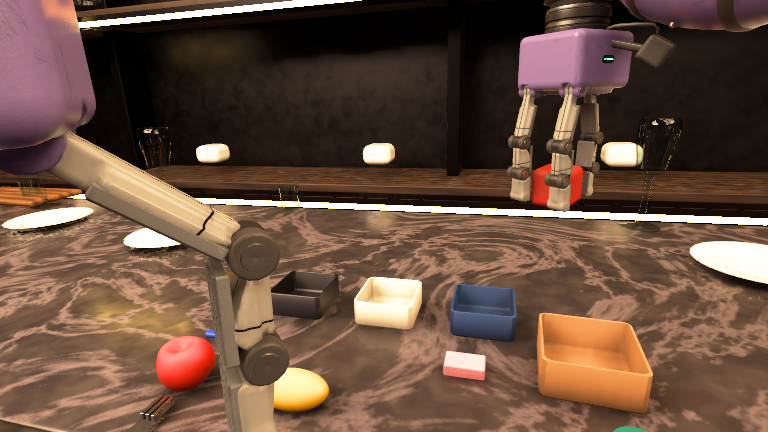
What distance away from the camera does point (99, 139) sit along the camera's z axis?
2315 millimetres

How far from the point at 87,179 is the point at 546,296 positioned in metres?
0.782

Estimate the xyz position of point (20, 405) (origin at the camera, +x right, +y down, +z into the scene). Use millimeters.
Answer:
(-472, 246, 536)

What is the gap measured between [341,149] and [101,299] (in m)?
1.288

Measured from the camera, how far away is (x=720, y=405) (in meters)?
0.494

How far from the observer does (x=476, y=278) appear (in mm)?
852

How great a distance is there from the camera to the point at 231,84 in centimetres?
201.1

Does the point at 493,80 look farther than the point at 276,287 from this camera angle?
Yes

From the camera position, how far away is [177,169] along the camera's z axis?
6.884ft

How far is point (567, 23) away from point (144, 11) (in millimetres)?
1670

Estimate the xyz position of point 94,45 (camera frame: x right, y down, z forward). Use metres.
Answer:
(-1.508, -0.888, 2.150)

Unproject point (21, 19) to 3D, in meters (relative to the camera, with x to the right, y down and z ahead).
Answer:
(-0.056, -0.030, 0.064)

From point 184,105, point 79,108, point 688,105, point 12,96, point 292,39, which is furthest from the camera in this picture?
point 184,105

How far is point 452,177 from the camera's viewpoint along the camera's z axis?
166.0cm

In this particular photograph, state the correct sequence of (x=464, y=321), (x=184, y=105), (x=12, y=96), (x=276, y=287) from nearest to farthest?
(x=12, y=96)
(x=464, y=321)
(x=276, y=287)
(x=184, y=105)

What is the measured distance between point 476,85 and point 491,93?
7.1 cm

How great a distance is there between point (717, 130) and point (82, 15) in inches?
100.12

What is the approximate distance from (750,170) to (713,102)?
0.981 ft

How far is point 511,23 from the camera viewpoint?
5.336ft

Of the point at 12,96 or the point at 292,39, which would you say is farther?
the point at 292,39

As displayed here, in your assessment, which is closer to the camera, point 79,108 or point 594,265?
point 79,108

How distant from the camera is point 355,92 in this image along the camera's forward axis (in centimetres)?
186.5

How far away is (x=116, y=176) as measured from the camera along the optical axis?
0.101 metres
